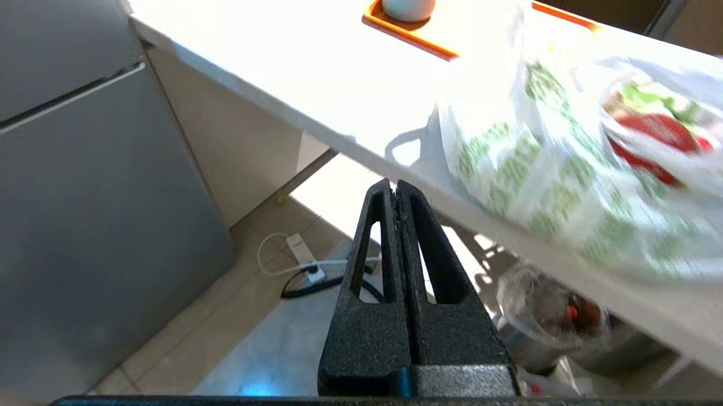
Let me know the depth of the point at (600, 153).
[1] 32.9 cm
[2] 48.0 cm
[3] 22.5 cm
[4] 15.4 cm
[1] 32.9 cm

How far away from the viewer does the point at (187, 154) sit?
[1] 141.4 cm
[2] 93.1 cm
[2] 93.1 cm

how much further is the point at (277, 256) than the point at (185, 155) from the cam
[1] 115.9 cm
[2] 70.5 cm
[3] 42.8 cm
[3] 42.8 cm

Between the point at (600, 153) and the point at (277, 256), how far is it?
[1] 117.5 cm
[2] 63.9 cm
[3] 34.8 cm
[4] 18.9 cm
[1] 117.5 cm

